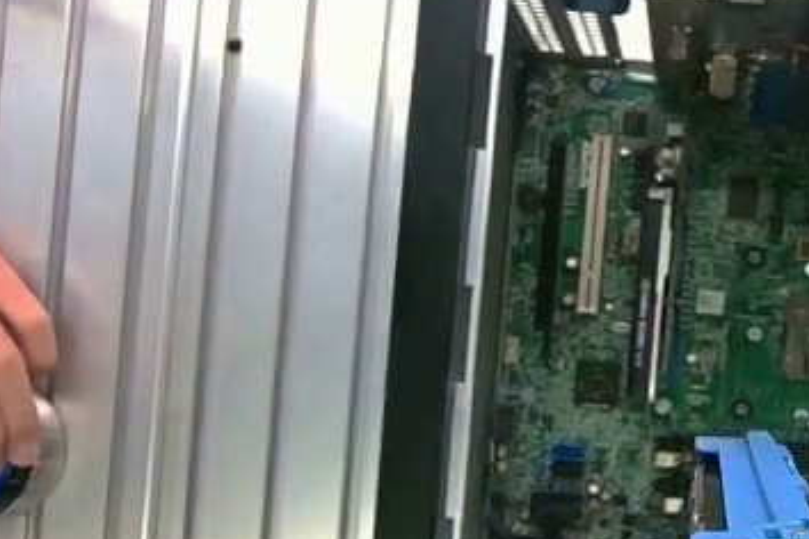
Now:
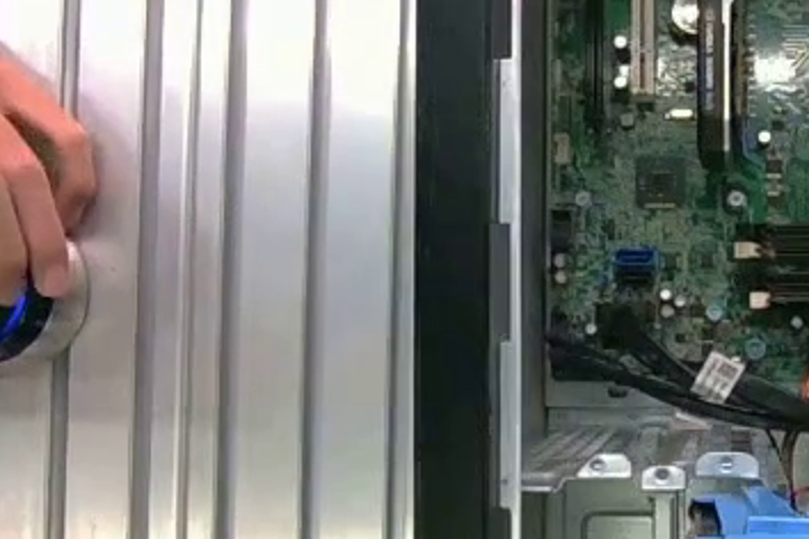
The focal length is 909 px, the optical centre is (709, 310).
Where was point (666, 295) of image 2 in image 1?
[593, 489]
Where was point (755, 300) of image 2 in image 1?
[669, 505]
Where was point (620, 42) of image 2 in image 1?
[572, 257]
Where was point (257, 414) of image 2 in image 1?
out of view
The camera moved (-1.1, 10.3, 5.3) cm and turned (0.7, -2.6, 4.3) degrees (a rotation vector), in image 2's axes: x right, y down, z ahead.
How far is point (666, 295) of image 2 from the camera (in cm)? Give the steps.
In image 1: (593, 489)
Lens distortion: small
Corrected for the turn = (593, 489) rotated by (-0.7, 2.6, -4.3) degrees = (649, 506)
Parallax in y = 506 - 295 = 211 px
Pixels from centre = 506 - 310 = 196 px
Depth = (focal length · move down - pixels from centre · move ahead) / parallax = (909 · 10.3 - 196 · 5.3) / 211 = (9362.7 - 1038.8) / 211 = 8323.9 / 211 = 39.4 cm
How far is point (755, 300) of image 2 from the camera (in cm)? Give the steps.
In image 1: (669, 505)
Lens distortion: small
Corrected for the turn = (669, 505) rotated by (-0.7, 2.6, -4.3) degrees = (725, 517)
Parallax in y = 517 - 300 = 217 px
Pixels from centre = 517 - 310 = 207 px
Depth = (focal length · move down - pixels from centre · move ahead) / parallax = (909 · 10.3 - 207 · 5.3) / 217 = (9362.7 - 1097.1) / 217 = 8265.6 / 217 = 38.1 cm
